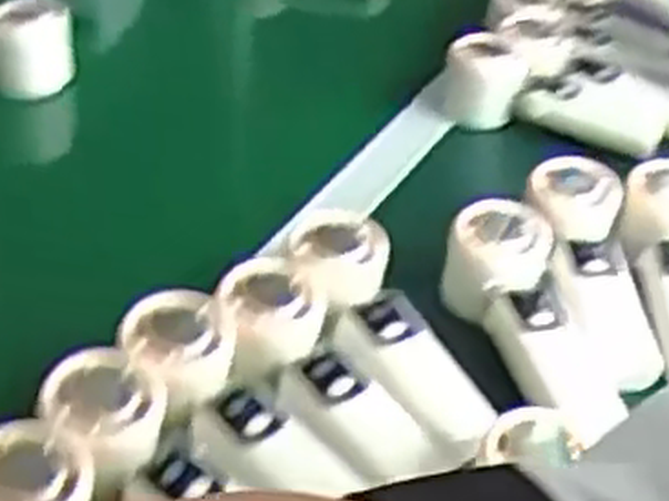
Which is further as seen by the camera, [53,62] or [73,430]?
[53,62]

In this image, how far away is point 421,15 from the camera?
3.579 feet

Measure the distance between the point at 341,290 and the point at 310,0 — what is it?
54.6 centimetres

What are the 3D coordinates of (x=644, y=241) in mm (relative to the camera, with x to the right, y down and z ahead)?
(193, -6, 715)

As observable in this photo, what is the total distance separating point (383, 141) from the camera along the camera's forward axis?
877 millimetres

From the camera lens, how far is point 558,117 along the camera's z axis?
87.4 centimetres

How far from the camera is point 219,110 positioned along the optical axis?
132.1cm

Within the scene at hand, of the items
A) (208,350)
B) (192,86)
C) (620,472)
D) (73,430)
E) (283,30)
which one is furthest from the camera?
(192,86)

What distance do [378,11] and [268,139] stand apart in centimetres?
28.4

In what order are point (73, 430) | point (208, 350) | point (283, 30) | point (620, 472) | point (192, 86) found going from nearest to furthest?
1. point (620, 472)
2. point (73, 430)
3. point (208, 350)
4. point (283, 30)
5. point (192, 86)

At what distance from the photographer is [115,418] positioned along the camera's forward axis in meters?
0.533

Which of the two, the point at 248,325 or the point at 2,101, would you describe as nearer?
the point at 248,325

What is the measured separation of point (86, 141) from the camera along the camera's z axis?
1262 mm

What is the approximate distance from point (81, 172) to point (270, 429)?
0.766 metres

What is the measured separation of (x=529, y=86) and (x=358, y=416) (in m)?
0.400

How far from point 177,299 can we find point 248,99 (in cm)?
72.1

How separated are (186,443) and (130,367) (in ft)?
0.156

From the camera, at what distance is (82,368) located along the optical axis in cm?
54.7

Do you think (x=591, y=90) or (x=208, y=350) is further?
(x=591, y=90)

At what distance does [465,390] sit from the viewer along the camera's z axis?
0.600m

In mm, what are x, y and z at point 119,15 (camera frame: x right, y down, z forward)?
(-227, -248, 1227)

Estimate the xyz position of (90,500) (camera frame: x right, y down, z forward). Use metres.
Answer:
(-0.105, 0.107, 0.498)

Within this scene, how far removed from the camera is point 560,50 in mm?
913
